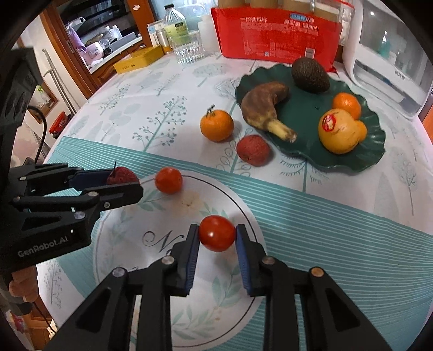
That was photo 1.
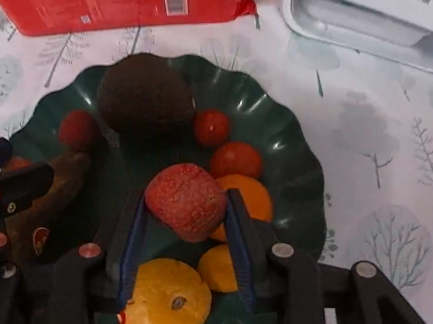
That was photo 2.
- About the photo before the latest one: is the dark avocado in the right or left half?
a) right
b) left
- a) right
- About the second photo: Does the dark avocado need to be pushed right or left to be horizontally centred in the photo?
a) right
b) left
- a) right
